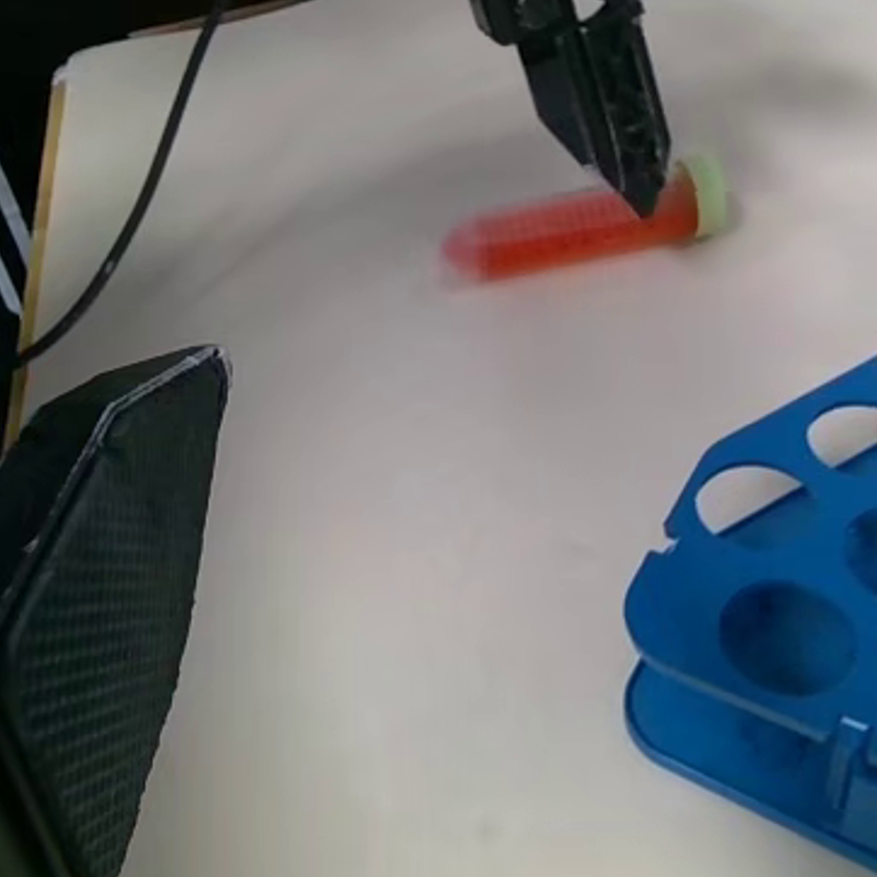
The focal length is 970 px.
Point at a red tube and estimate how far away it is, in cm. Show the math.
Pixel: (570, 231)
Edges: (452, 266), (726, 192)
Size in the image = √((726 - 452)² + (266 - 192)²) = 284 px
True size ≈ 10.7 cm
Depth = focal length · true size / size in the image = 970 · 10.7 / 284 = 36.5 cm
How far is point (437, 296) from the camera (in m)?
0.373
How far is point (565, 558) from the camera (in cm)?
27.2
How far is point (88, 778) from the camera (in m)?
0.065
